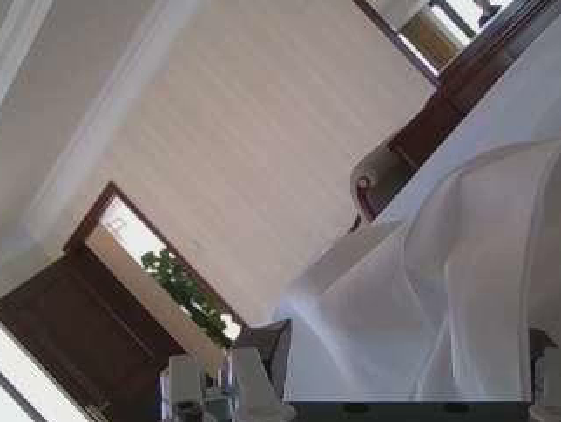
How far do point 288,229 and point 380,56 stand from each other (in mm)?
1339

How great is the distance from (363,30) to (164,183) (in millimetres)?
1872

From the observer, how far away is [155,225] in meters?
5.026

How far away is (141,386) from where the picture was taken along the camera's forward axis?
524.5 cm

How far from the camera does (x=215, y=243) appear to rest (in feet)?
15.791

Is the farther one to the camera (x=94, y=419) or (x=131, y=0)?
(x=94, y=419)

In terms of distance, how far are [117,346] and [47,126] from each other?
1775 millimetres

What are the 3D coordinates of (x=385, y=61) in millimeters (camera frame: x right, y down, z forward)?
(578, -815, 3665)

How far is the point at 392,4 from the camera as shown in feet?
11.383

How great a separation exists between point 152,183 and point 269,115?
1.142 metres

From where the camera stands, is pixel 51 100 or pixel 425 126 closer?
pixel 425 126

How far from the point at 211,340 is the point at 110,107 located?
206.1cm

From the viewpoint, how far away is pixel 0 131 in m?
4.090

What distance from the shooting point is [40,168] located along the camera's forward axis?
501.7 cm

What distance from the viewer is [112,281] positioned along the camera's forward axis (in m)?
5.538

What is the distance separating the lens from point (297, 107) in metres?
4.054

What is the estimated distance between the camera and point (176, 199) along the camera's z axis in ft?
15.805

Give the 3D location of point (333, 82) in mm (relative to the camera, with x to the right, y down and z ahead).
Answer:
(308, -733, 3870)

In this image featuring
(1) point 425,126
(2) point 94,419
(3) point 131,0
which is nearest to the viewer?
(1) point 425,126

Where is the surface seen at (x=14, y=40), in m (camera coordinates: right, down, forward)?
(-1.315, -0.853, 3.530)

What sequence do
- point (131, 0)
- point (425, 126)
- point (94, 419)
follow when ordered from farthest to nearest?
point (94, 419)
point (131, 0)
point (425, 126)

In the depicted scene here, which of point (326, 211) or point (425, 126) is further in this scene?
point (326, 211)

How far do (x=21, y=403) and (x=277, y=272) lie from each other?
252.2 cm
